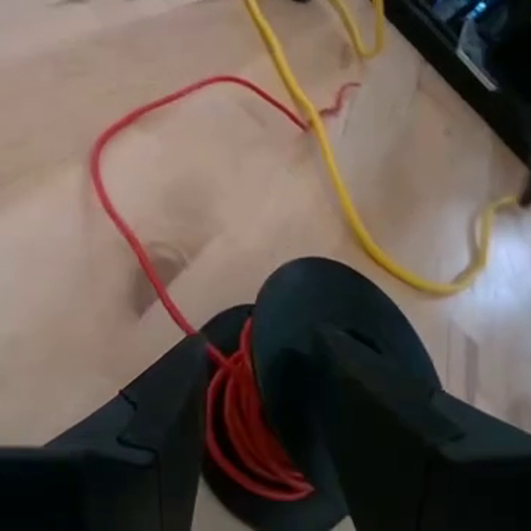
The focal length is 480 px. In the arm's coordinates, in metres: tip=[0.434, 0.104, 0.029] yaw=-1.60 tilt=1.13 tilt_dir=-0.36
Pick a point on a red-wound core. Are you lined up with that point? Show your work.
Red-wound core: at (232, 398)
Where the gripper would land if lowered vertically: (257, 353)
Error right in the image: about 0.000 m
Error up in the image: about -0.008 m
Image right, in the arm's axes = (cos(yaw), sin(yaw)) = (cos(-1.60), sin(-1.60)) = (-0.029, -1.000)
Image up, in the arm's axes = (-sin(yaw), cos(yaw)) = (1.000, -0.029)
Move = error right * image right + error up * image up = 0.000 * (-0.029, -1.000) + (-0.008) * (1.000, -0.029) = (-0.008, 0.000) m
New position = tip + move = (0.434, 0.104) + (-0.008, 0.000) = (0.426, 0.104) m
Distance to move = sqrt((-0.008)^2 + 0.000^2) = 0.008 m
Lined up (within 0.02 m)? 0.008 < 0.02, so yes
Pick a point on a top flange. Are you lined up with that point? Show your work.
Top flange: at (335, 301)
Where the gripper would land if lowered vertically: (257, 353)
Error right in the image: about 0.019 m
Error up in the image: about 0.016 m
Image right, in the arm's axes = (cos(yaw), sin(yaw)) = (cos(-1.60), sin(-1.60)) = (-0.029, -1.000)
Image up, in the arm's axes = (-sin(yaw), cos(yaw)) = (1.000, -0.029)
Move = error right * image right + error up * image up = 0.019 * (-0.029, -1.000) + 0.016 * (1.000, -0.029) = (0.015, -0.019) m
New position = tip + move = (0.434, 0.104) + (0.015, -0.019) = (0.449, 0.085) m
Distance to move = sqrt(0.015^2 + (-0.019)^2) = 0.024 m
Lined up (within 0.02 m)? 0.024 >= 0.02, so no
